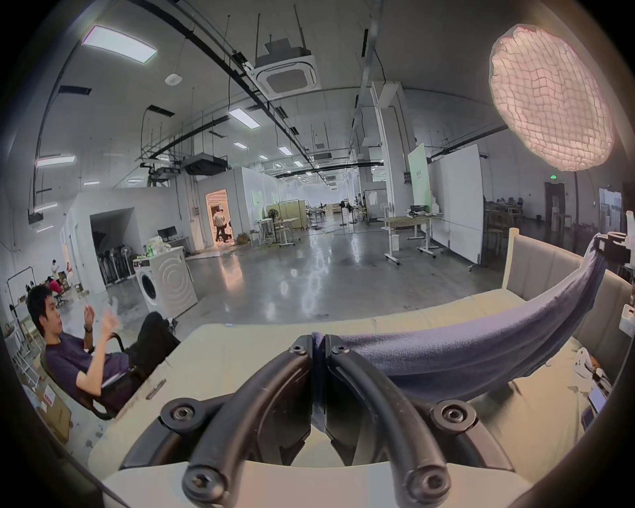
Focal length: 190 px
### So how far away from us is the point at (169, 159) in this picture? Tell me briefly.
4.69m or so.

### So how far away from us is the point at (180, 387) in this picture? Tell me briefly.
0.51m or so.

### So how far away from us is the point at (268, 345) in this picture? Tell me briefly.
0.79m or so.

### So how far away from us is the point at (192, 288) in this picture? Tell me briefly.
2.23m or so.

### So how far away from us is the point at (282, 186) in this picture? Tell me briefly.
7.00m or so.

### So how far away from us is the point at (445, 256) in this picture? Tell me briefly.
2.87m or so.

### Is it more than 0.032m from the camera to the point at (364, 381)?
Yes

